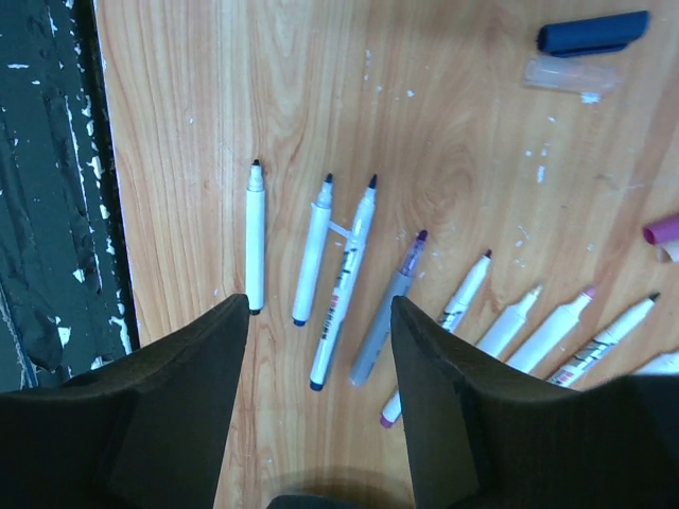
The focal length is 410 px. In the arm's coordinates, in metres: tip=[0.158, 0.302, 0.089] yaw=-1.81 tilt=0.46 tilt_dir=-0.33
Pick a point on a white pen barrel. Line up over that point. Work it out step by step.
White pen barrel: at (312, 260)
Spot straight below the gripper: (317, 235)
Gap right in the picture ≈ -0.004 m
Gap up in the picture ≈ -0.014 m
Picture right, in the arm's axes = (cos(yaw), sin(yaw)) = (cos(-1.81), sin(-1.81)) = (-0.237, -0.972)
Picture up, in the arm's axes = (-sin(yaw), cos(yaw)) = (0.972, -0.237)
Move = gap right · picture right + gap up · picture up = -0.004 · (-0.237, -0.972) + (-0.014) · (0.972, -0.237) = (-0.013, 0.007) m
Target = tip + move = (0.158, 0.302) + (-0.013, 0.007) = (0.145, 0.309) m
Length of the move = √((-0.013)² + 0.007²) = 0.015 m
Already lined up (within 0.02 m)? 0.015 < 0.02, so yes
